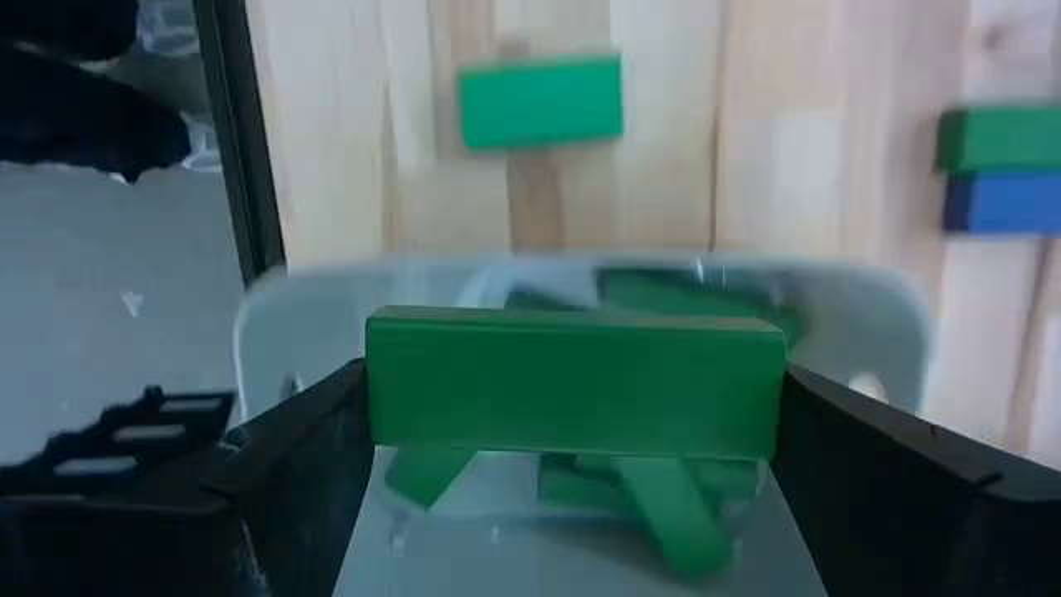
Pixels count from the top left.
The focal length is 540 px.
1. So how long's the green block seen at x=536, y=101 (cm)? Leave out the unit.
5.9
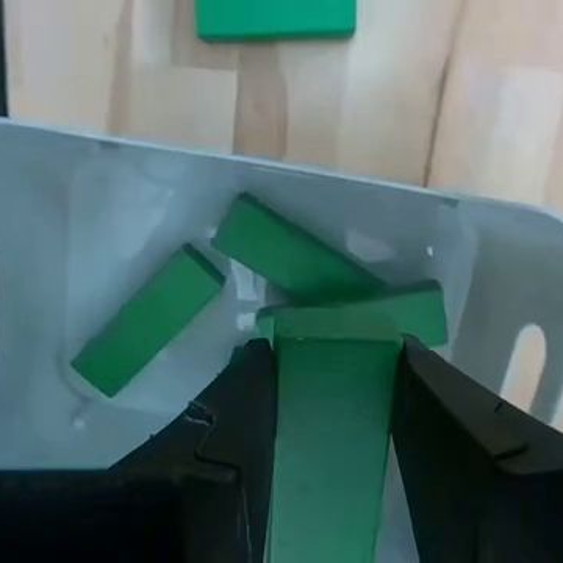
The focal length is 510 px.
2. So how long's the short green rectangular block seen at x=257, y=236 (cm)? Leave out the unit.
6.0
